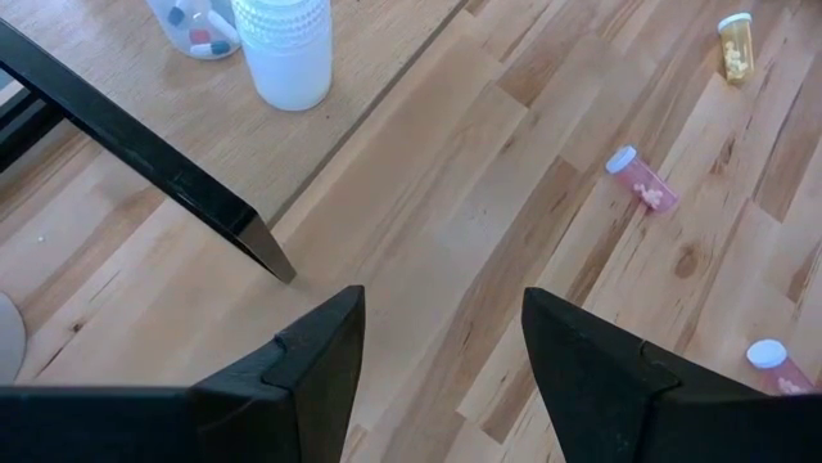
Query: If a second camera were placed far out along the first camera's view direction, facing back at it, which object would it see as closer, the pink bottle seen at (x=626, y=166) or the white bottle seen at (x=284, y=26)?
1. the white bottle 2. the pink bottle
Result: 2
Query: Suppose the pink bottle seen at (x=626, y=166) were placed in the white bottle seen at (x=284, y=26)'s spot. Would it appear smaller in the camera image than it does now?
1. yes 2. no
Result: 2
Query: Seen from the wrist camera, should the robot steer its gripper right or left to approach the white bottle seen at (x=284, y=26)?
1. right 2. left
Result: 2
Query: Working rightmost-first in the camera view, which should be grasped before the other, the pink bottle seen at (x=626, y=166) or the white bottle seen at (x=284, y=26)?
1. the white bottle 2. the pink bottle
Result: 2
